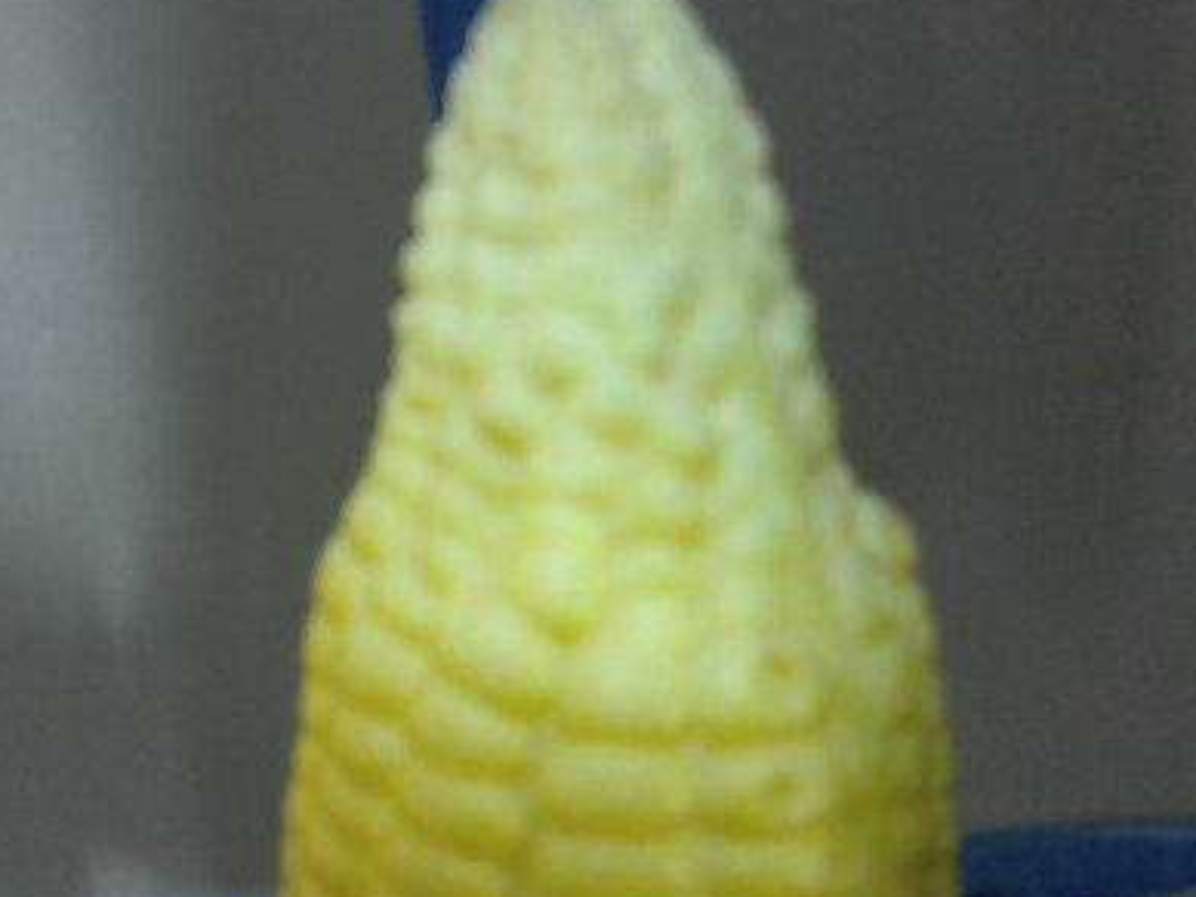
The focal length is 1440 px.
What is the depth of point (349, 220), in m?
0.137
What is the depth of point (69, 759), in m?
0.155
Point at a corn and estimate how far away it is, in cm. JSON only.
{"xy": [624, 824], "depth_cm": 9.5}
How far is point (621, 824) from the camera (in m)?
0.095
